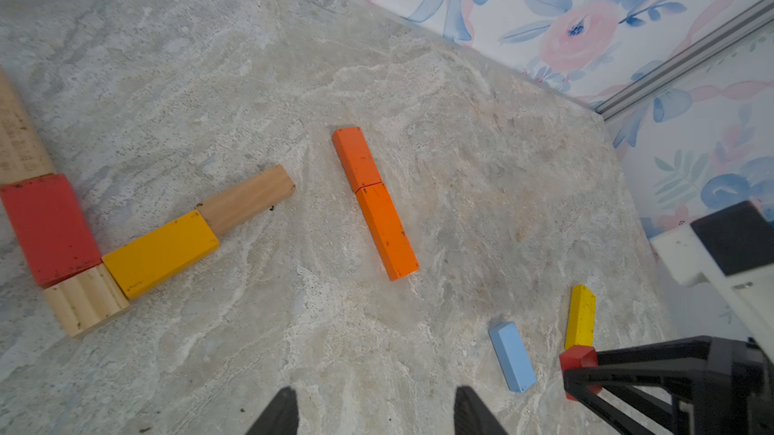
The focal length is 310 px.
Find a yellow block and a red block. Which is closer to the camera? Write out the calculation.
Yellow block: at (161, 252), depth: about 20.4 cm
Red block: at (48, 228), depth: about 18.1 cm
Comparison: 18.1 < 20.4
Closer to the camera: red block
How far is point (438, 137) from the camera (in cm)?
39.8
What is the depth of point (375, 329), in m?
0.274
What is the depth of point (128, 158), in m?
0.225
